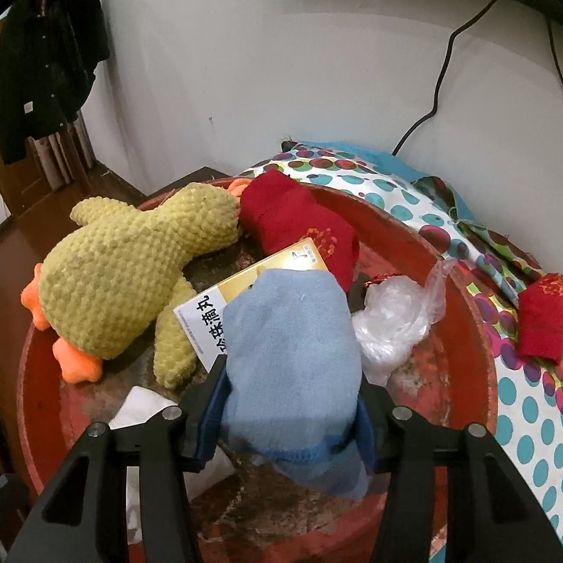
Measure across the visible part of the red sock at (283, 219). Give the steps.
True size ≈ 9.5 cm
Opposite edges: (241, 195), (356, 263)
Size in the image = sqrt((356 - 241)^2 + (263 - 195)^2) = 134 px
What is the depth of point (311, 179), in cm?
26.3
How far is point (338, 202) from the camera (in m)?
0.226
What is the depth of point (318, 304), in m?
0.100
